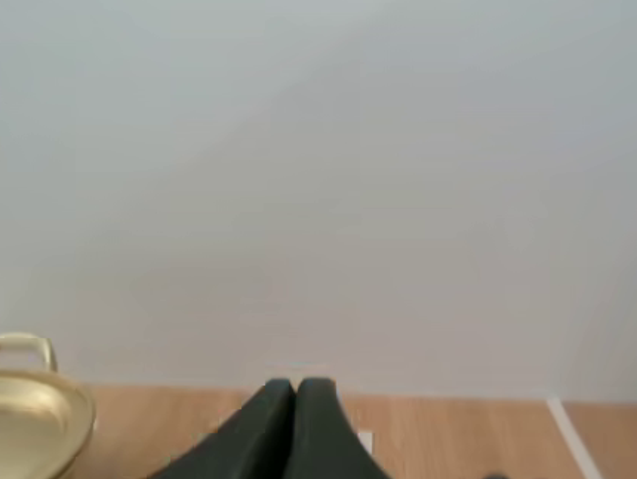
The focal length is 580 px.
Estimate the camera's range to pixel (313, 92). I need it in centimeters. About 44.7 cm.
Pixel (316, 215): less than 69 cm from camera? yes
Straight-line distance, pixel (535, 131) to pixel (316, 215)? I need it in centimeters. roughly 18.6 cm
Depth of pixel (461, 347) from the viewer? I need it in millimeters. About 492 mm.
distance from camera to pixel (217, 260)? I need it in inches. I'd estimate 19.4 in.
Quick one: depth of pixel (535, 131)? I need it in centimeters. Close to 43.7 cm.
